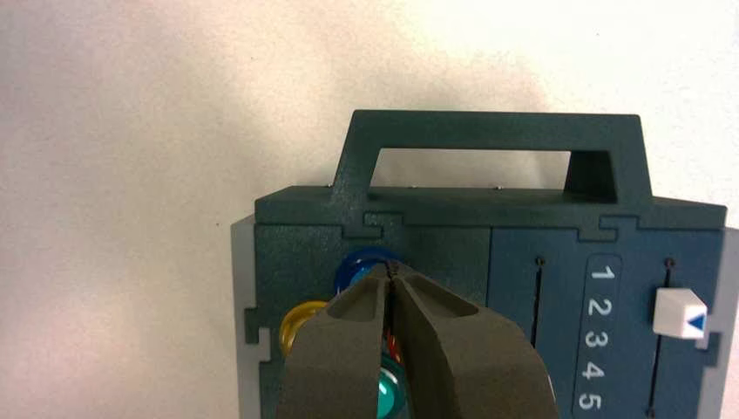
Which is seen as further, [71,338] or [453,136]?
[71,338]

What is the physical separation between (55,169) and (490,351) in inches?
11.16

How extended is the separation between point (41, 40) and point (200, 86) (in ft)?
0.33

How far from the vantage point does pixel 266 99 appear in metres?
0.23

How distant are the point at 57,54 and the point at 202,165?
11.0cm

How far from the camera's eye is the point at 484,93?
0.23 meters

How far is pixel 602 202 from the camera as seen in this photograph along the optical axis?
0.16 m

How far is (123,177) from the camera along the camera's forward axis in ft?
0.78

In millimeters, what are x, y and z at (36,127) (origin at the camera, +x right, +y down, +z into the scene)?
(-208, -54, 233)

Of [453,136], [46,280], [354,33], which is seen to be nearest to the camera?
[453,136]

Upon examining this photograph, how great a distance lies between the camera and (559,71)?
227 mm

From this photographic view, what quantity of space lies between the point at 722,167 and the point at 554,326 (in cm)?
18.2

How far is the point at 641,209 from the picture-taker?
0.503 feet

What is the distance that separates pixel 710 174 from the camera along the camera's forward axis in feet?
0.77

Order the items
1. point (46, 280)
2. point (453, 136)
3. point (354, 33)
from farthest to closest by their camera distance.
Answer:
1. point (46, 280)
2. point (354, 33)
3. point (453, 136)

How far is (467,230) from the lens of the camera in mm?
155

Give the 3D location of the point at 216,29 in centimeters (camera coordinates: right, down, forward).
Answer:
(-9.0, -11.1, 22.5)

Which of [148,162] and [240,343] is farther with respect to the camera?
[148,162]

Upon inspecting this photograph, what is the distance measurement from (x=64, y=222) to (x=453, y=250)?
0.25 metres

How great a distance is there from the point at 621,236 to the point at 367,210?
4.25 inches

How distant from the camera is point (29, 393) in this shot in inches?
10.24

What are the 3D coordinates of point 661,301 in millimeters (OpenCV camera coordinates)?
(124, 37, 153)

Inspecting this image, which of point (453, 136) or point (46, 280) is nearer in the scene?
point (453, 136)
